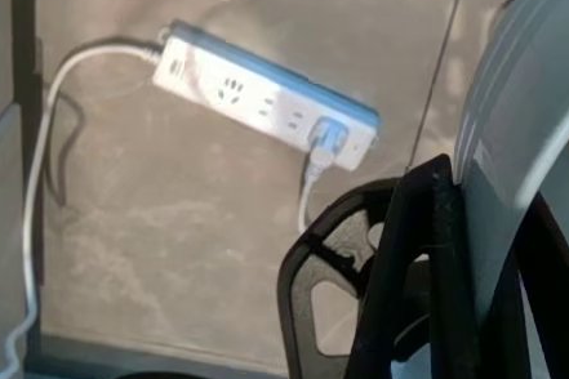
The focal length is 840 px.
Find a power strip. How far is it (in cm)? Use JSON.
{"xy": [210, 71], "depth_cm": 75.6}
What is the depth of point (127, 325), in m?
0.979
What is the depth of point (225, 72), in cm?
75.7
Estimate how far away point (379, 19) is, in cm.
75.7
